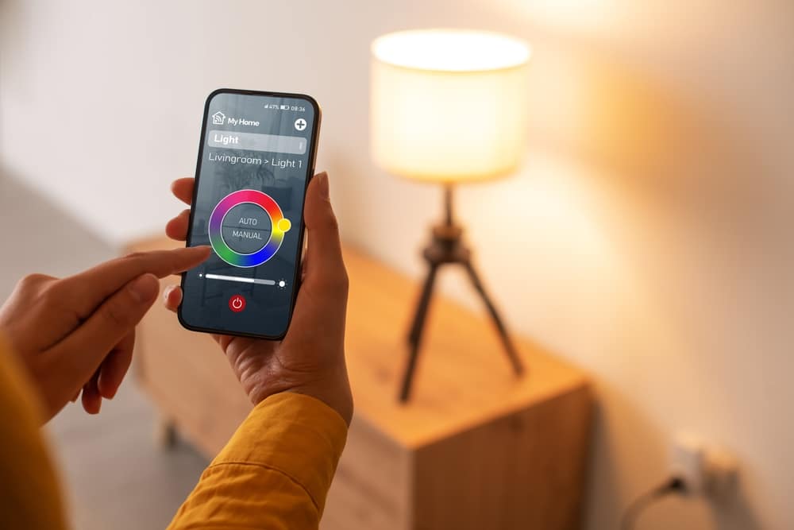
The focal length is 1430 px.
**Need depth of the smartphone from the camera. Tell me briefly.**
Depth: 89.1 cm.

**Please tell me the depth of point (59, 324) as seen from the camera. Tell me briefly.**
Close to 77.6 cm.

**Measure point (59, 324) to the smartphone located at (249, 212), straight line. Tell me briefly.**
16.1 cm or so.

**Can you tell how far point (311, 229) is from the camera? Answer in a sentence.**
The depth is 89.2 cm.

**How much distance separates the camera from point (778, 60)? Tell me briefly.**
Around 131.2 cm.

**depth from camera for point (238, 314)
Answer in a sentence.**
I'd say 91.0 cm.

